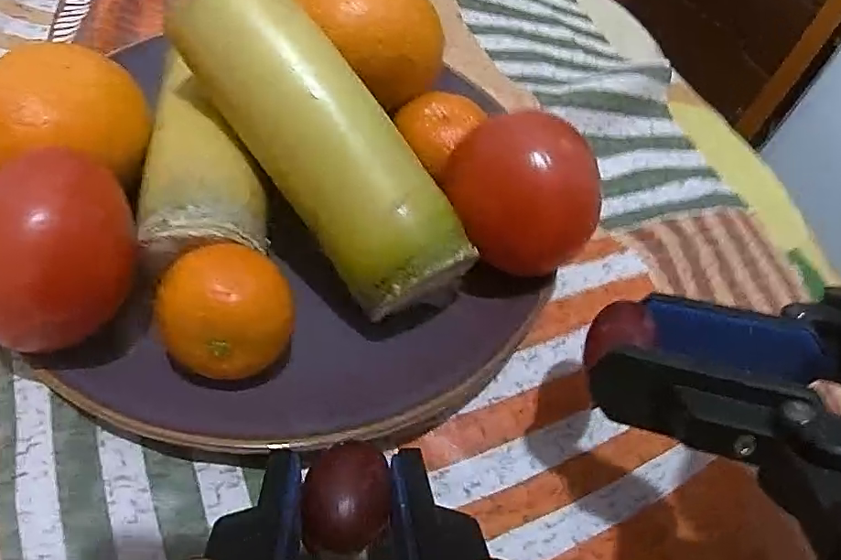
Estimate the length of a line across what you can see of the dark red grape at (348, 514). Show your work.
Real span ≈ 2.4 cm
Edges: (338, 444), (354, 556)
Span in pixels = √((354 − 338)² + (556 − 444)²) = 113 px
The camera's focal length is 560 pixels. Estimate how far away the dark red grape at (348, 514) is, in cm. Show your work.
Distance from the camera = focal length × real span / span in pixels = 560 × 2.4 / 113 = 11.9 cm
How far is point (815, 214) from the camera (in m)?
0.896
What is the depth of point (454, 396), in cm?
13.9
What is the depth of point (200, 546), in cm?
12.3
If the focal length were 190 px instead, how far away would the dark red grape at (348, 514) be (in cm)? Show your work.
Distance from the camera = focal length × real span / span in pixels = 190 × 2.4 / 113 = 4.0 cm
